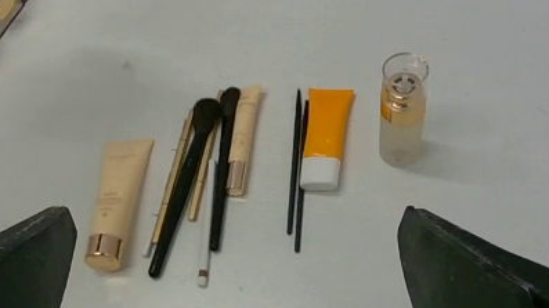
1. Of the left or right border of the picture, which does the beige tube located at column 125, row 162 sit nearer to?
left
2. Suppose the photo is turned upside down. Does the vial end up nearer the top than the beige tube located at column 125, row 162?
no
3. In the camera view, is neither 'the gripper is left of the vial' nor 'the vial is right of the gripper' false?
yes
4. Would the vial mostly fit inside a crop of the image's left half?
no
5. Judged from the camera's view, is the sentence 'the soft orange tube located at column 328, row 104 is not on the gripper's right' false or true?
false
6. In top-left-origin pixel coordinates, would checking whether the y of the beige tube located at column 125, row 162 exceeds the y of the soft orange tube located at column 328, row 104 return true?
yes
